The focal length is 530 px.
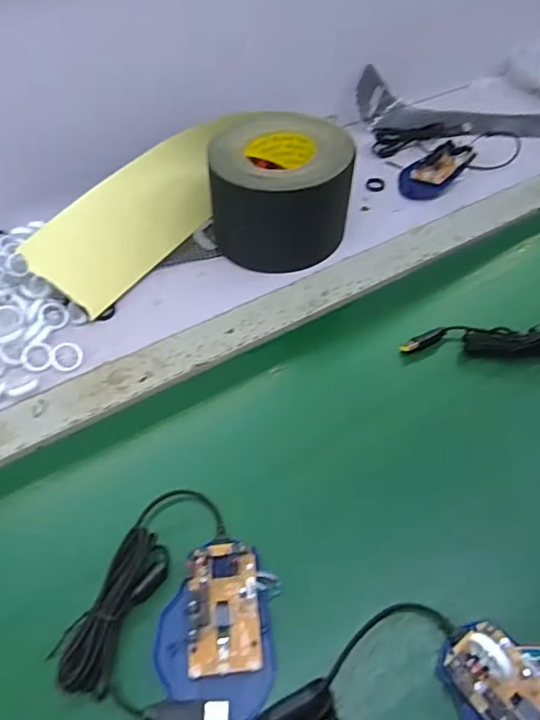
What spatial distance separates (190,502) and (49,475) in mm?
120

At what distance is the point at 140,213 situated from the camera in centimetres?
55.4

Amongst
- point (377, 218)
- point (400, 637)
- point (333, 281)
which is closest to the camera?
point (400, 637)

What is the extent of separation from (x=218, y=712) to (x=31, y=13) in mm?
776

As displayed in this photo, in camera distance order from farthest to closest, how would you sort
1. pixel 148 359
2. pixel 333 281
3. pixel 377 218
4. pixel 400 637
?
pixel 377 218
pixel 333 281
pixel 148 359
pixel 400 637

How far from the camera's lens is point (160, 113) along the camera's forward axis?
2.561ft

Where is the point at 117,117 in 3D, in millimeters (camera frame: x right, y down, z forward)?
(-221, -351, 764)

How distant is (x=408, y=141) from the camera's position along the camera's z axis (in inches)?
29.35

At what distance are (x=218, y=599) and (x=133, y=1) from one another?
740mm

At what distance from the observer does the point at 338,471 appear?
1.802ft

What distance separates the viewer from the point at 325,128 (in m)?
0.562

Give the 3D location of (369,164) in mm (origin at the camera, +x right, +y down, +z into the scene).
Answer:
(134, -264, 716)

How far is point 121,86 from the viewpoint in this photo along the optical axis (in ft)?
2.454

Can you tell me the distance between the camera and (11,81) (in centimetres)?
68.2

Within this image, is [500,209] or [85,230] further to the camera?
[500,209]

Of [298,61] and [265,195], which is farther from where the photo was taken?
[298,61]

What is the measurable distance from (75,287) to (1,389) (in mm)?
121

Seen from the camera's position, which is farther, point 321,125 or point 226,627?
point 321,125

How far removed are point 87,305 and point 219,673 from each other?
0.351 metres

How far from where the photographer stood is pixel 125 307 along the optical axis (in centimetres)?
54.2

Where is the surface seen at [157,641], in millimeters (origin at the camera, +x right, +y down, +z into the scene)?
(-71, 179, 336)

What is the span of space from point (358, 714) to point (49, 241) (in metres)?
0.464

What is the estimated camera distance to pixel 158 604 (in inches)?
13.85
